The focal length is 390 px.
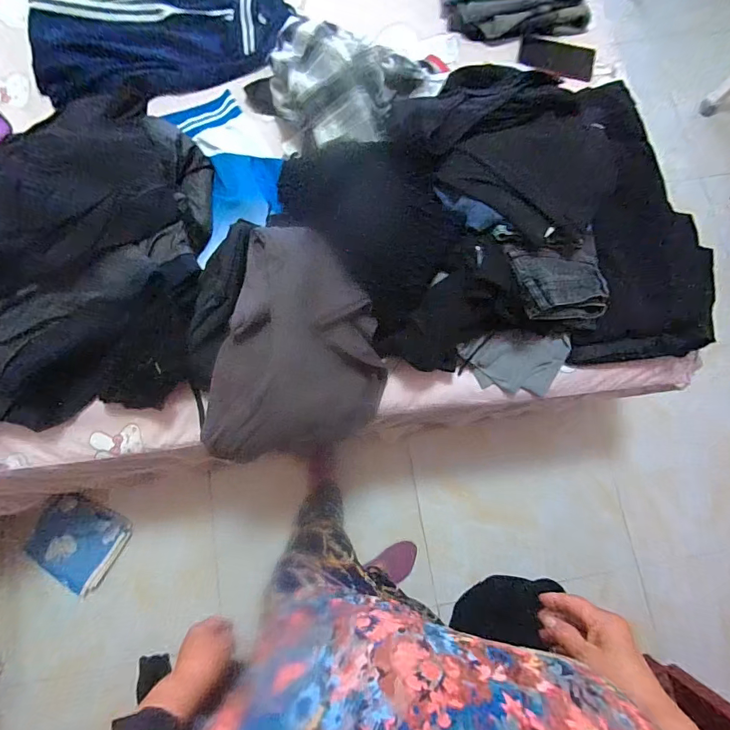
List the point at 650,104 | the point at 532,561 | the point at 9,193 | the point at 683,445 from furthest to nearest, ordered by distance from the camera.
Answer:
the point at 650,104, the point at 683,445, the point at 532,561, the point at 9,193

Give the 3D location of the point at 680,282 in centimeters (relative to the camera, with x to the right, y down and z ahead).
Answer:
(58.6, -15.3, 72.5)

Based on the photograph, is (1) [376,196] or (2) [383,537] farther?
(2) [383,537]

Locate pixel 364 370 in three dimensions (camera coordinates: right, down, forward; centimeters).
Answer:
(-0.1, 1.0, 71.2)

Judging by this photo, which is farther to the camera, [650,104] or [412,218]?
[650,104]

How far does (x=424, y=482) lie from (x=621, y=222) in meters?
0.818

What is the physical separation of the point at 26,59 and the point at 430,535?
1.495 meters

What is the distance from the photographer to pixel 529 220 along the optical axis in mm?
636

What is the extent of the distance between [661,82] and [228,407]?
213.6 centimetres

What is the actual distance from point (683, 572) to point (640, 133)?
127.7cm

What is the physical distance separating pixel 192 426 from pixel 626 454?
125.3 centimetres

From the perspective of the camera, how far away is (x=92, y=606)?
1.088 metres

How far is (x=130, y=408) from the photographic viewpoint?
2.350 ft

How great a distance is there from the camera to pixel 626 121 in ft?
2.441

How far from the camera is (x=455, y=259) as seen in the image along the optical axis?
0.630 m

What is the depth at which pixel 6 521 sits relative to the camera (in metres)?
1.016

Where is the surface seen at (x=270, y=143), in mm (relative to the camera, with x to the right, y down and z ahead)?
(-197, -463, 817)

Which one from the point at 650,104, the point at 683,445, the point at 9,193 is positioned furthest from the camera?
the point at 650,104

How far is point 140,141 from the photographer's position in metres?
0.713

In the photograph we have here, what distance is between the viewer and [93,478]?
1.073 metres

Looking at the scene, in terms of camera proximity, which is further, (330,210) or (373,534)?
(373,534)

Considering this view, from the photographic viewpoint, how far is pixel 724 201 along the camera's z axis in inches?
59.23

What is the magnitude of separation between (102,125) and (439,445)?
107.4 cm
